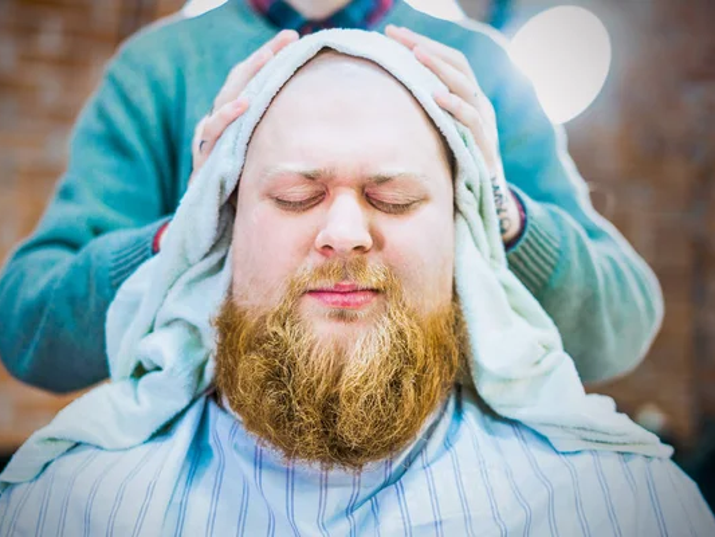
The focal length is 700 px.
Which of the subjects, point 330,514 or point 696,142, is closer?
point 330,514

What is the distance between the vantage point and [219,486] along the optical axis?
707mm

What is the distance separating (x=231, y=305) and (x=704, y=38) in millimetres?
684

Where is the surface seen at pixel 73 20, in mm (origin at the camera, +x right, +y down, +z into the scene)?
(-339, -295, 819)

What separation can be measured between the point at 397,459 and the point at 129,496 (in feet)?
0.89

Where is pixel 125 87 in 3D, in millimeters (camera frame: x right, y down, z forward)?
(-265, -206, 787)

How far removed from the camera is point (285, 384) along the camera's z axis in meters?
0.69

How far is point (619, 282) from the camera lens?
804 millimetres

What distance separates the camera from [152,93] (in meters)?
0.78

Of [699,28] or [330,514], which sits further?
[699,28]

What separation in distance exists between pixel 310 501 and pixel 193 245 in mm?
290

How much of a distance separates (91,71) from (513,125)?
19.7 inches

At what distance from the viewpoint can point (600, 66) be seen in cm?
85

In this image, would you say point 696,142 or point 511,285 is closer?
point 511,285

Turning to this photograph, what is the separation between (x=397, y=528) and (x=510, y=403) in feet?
0.57

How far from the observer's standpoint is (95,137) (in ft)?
2.57

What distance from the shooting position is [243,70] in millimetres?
720

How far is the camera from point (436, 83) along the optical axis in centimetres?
72

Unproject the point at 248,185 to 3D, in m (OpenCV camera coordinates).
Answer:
(-0.11, -0.08, 0.70)

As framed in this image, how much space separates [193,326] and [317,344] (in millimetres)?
156

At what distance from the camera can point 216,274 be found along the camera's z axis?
2.45 feet
